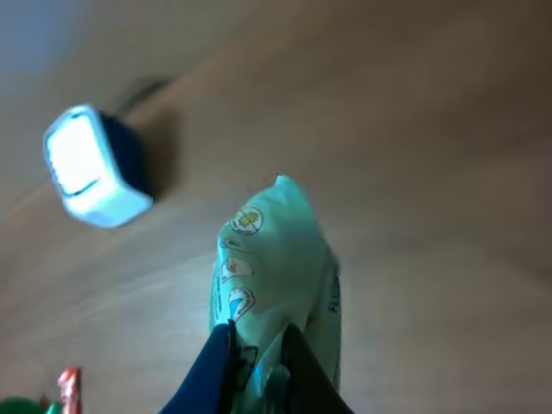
**Question:** What's the distance to point <445, 291> from the camera position? Give it in inches.
**Answer:** 9.7 inches

**Question:** Depth check: is point <60, 331> in front of point <337, 81> from the camera's point of view? Return a boolean.
**Answer:** false

**Question:** What distance separates point <544, 290> from point <343, 145>? Give it in inches.
**Answer:** 6.6 inches

**Question:** What depth does the camera see point <438, 137> at? Give it in inches.
**Answer:** 10.6 inches

